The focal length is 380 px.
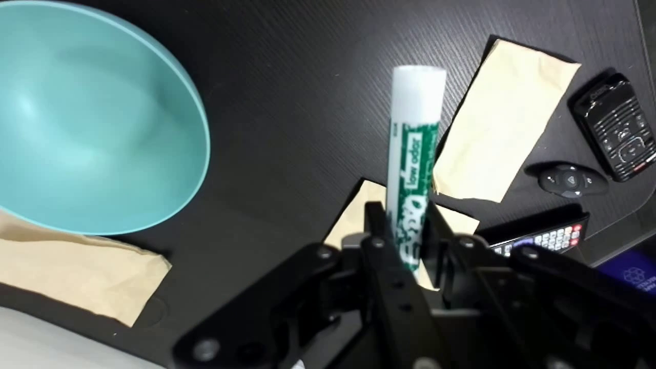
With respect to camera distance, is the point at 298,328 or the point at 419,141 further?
the point at 419,141

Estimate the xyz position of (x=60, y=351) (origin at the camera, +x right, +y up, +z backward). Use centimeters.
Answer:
(-31.3, -19.1, -43.5)

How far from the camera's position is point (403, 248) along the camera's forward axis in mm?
155

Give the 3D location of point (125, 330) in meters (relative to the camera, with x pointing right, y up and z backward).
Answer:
(-0.253, -0.178, -0.464)

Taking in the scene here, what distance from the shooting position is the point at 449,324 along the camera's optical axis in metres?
0.092

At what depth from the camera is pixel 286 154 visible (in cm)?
36.3

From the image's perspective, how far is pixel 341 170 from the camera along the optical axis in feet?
1.262

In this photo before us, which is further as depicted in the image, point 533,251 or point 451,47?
point 451,47

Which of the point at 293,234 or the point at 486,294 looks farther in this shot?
the point at 293,234

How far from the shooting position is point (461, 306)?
12.0 cm

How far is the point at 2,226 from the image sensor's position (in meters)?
0.347

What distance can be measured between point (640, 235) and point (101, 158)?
672 mm

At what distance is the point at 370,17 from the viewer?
30.3 centimetres

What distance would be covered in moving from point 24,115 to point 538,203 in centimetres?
51.8

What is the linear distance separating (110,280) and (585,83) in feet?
1.737

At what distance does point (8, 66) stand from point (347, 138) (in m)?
0.263

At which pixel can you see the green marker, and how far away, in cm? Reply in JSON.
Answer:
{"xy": [412, 169], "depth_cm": 14.1}

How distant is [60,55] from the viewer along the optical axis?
0.274 m
